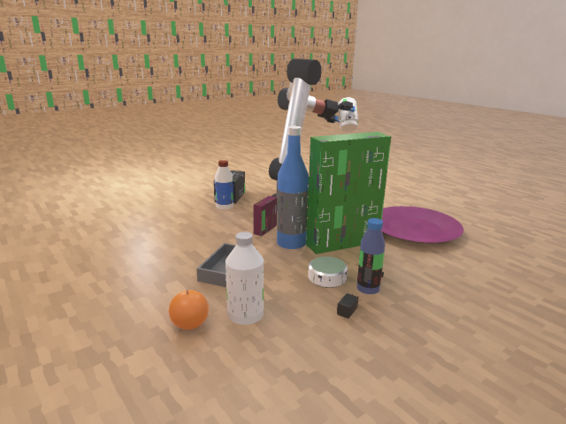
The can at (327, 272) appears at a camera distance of 90.1 centimetres.
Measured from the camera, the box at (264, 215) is 113.1 centimetres away.
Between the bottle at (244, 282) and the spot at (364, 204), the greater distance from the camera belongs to the spot at (364, 204).
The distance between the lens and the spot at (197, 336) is 75.4 centimetres.
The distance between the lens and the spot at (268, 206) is 113.7 centimetres.
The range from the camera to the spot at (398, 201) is 140.0 centimetres.
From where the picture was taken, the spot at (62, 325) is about 77.7 centimetres away.
